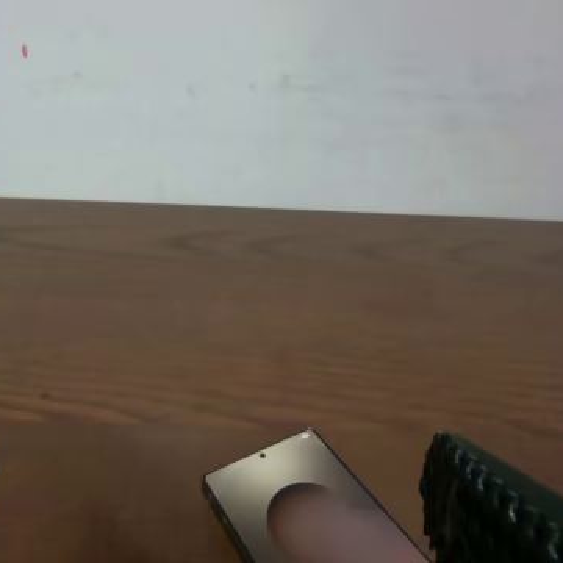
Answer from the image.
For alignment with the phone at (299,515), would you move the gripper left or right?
Right
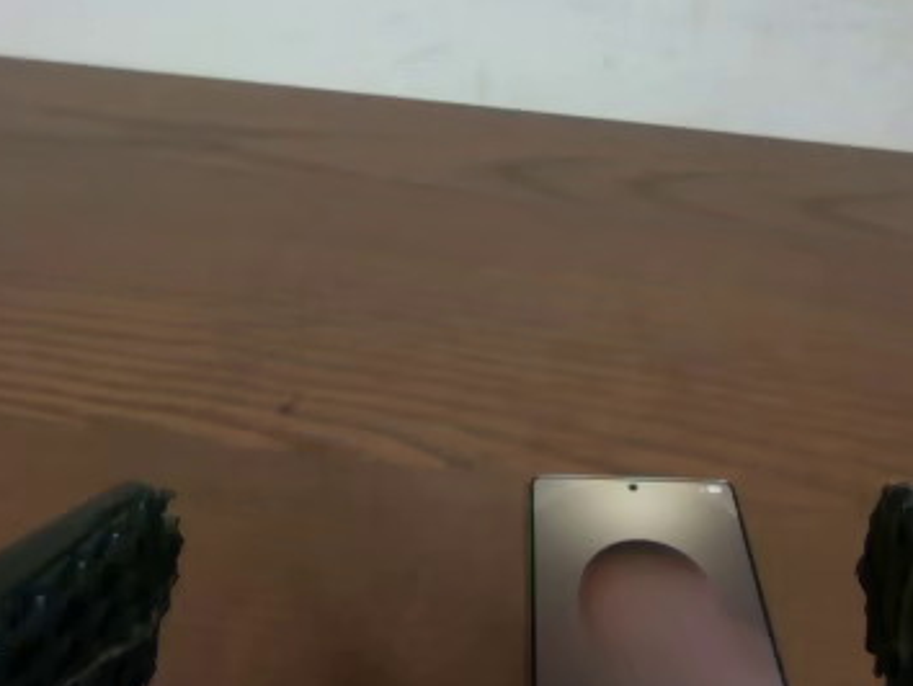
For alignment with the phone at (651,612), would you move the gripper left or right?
Right
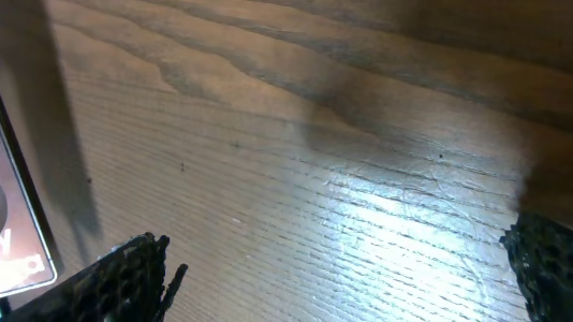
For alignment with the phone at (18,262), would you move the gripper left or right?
Left
